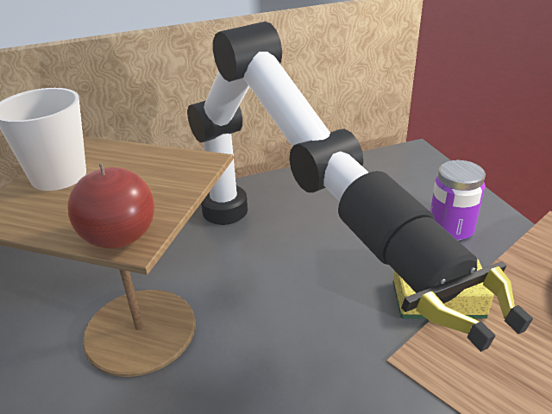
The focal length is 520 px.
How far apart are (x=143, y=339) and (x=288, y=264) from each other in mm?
222

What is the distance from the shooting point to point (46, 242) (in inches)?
17.56

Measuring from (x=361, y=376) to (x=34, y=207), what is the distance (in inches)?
15.00

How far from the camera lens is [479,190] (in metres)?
0.71

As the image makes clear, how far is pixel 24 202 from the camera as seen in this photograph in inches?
19.69

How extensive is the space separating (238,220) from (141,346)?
268 mm

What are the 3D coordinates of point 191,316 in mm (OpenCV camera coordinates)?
(-104, 136, 642)

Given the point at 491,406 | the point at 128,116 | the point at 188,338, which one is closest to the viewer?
the point at 491,406

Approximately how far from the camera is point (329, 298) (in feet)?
2.20

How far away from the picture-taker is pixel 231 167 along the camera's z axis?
77.6 centimetres

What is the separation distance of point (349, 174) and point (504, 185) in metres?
2.14

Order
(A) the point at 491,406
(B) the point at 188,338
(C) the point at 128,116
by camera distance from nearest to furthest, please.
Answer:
(A) the point at 491,406 < (B) the point at 188,338 < (C) the point at 128,116

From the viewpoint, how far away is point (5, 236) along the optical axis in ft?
1.49

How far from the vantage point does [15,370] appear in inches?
23.32

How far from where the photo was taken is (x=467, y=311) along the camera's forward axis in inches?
24.60

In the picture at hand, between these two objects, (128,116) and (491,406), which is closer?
(491,406)

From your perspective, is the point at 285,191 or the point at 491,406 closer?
the point at 491,406

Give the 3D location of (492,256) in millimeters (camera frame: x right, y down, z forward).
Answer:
(299, 68, 728)

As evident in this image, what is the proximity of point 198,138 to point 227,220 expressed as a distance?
138 millimetres

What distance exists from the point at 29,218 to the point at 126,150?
14.1cm

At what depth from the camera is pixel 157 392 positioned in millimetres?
563

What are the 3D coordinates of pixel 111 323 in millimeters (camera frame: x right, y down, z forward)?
(-202, 143, 637)
